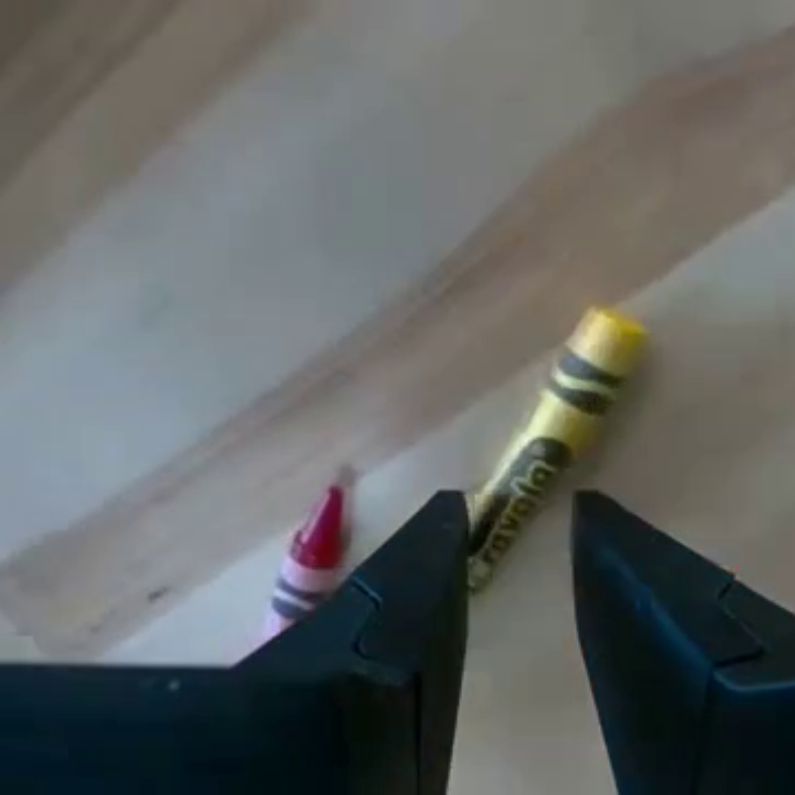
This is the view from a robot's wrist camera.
> Seen from in front of a backlit sign showing this photo, does the red crayon seen at <308, 555> appear to the left or right of the yellow crayon seen at <566, 409>?
left
> With col = int(2 * x / width), which index would the yellow crayon seen at <566, 409> get, column 1 or column 0?
column 1
